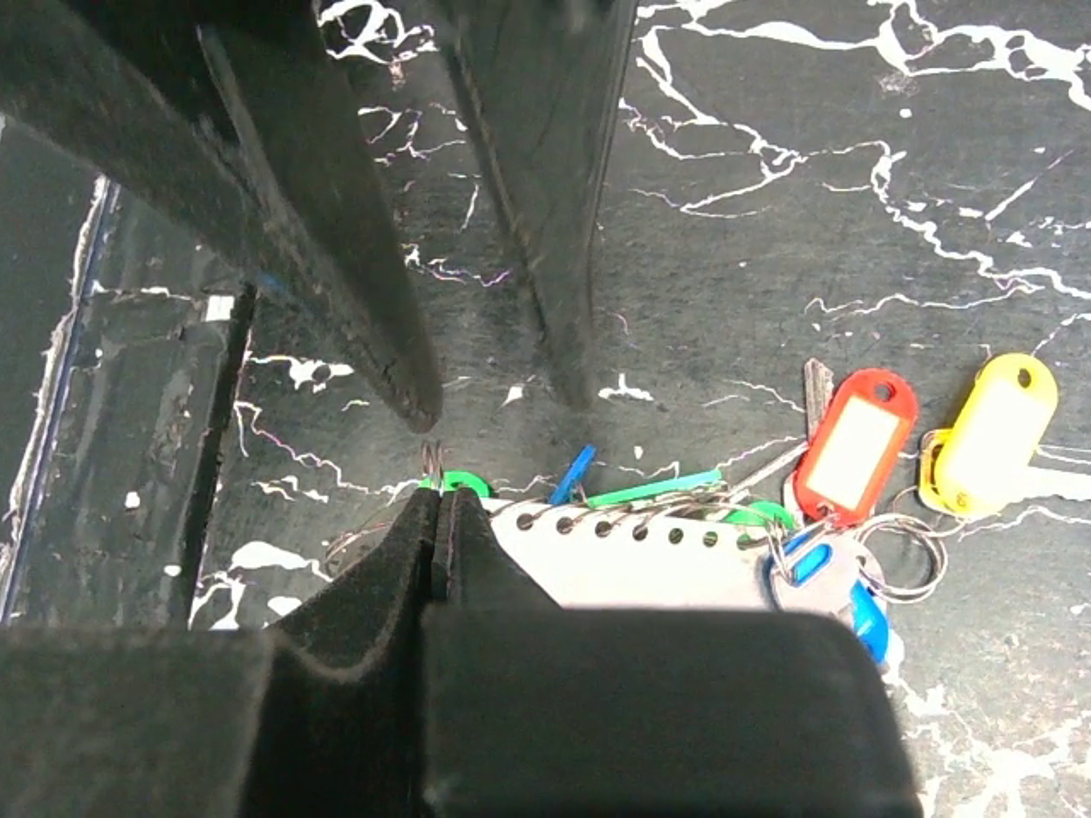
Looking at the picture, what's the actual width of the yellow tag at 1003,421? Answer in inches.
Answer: 0.9 inches
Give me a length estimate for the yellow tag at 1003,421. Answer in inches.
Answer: 1.9 inches
